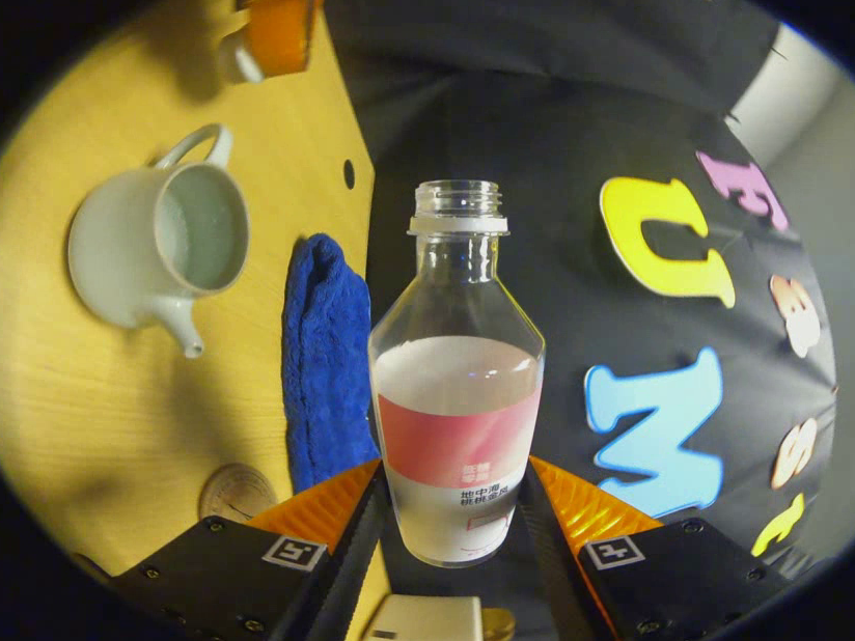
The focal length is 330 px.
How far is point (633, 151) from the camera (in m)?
0.634
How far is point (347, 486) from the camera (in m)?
0.111
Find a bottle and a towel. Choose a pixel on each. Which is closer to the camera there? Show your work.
Bottle: pixel (453, 340), depth ≈ 9.1 cm
Towel: pixel (324, 319), depth ≈ 31.3 cm
Comparison: 9.1 < 31.3
Answer: bottle
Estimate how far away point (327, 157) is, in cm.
41.7
